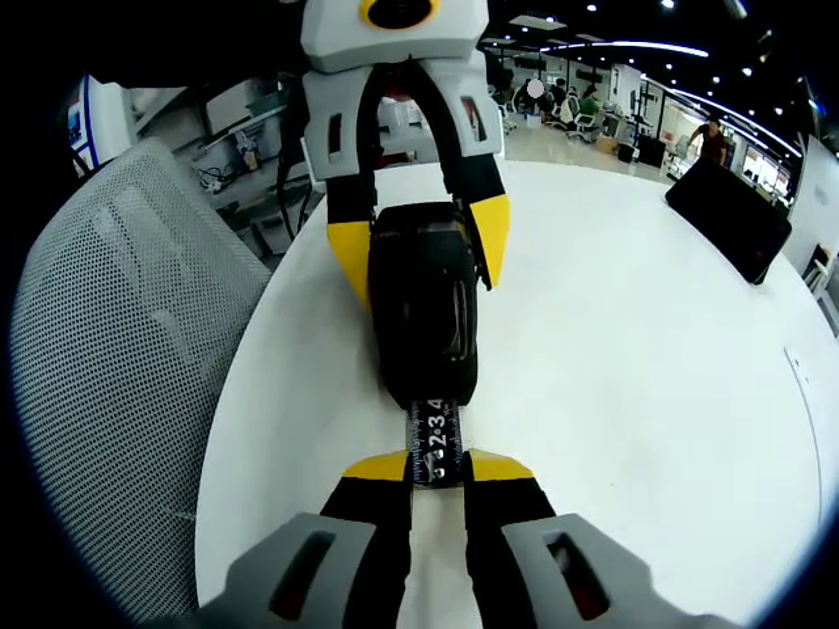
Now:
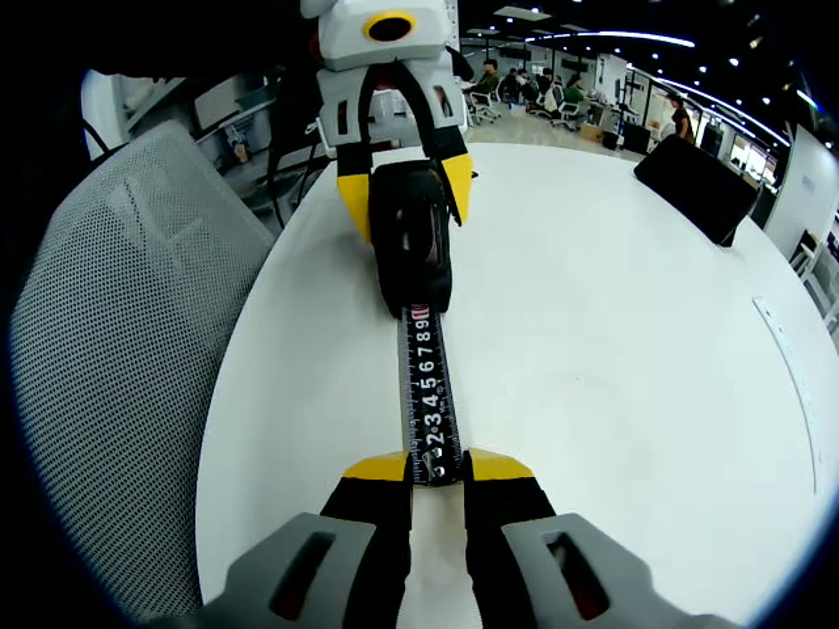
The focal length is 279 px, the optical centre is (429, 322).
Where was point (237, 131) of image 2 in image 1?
[248, 138]
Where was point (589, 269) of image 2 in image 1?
[632, 334]
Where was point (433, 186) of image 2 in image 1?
[457, 248]
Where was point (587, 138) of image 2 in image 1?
[603, 151]
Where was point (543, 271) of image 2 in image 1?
[583, 341]
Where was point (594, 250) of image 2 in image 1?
[637, 307]
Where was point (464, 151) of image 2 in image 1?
[501, 191]
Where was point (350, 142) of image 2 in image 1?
[345, 174]
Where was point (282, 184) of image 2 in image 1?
[292, 193]
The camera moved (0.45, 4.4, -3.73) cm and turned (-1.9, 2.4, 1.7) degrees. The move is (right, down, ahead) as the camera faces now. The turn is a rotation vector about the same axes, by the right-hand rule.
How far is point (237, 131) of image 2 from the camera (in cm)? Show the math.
Match in image 1: (248, 138)
Lens distortion: too large to triangulate
Depth ≈ 81.0 cm
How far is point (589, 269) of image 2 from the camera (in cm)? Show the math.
Match in image 1: (632, 334)
Lens distortion: too large to triangulate
Depth ≈ 20.7 cm
